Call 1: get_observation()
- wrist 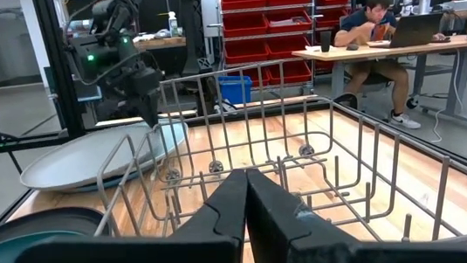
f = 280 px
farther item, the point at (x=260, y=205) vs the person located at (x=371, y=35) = person located at (x=371, y=35)
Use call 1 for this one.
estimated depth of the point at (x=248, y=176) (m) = 0.10
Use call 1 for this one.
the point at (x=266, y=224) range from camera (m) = 0.07
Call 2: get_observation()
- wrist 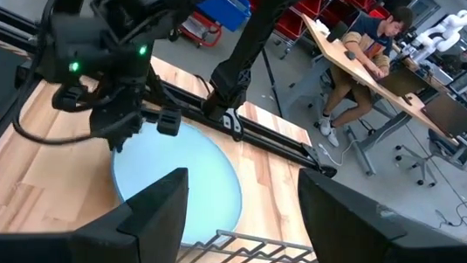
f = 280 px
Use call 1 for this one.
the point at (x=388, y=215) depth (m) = 0.38
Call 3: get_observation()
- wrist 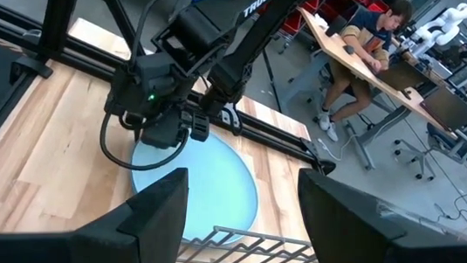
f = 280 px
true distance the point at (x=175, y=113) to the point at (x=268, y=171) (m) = 0.35
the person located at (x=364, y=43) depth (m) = 2.65
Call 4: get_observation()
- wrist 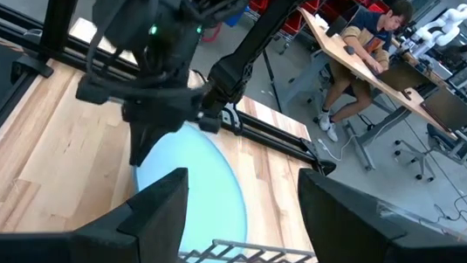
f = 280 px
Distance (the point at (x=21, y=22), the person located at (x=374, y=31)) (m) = 2.85
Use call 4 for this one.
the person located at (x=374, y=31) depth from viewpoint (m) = 2.68
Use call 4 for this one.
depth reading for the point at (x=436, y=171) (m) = 4.20
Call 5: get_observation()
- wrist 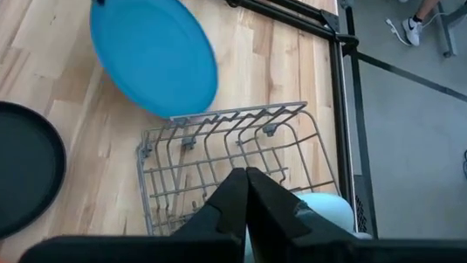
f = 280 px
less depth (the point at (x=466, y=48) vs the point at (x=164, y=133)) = point at (x=164, y=133)
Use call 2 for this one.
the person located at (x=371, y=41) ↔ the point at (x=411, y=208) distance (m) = 1.79
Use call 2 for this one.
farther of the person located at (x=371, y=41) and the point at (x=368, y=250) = person located at (x=371, y=41)
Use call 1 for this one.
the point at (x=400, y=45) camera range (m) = 2.32
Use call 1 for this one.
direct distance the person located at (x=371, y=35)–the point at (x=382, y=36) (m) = 0.12
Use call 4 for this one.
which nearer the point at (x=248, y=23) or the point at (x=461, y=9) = point at (x=461, y=9)
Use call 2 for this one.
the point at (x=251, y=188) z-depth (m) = 0.65
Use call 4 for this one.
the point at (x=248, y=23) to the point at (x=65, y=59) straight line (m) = 3.36
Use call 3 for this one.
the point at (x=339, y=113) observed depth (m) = 2.91
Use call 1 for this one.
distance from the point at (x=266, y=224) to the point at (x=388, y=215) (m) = 0.37
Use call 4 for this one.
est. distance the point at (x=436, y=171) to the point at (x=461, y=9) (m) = 2.36
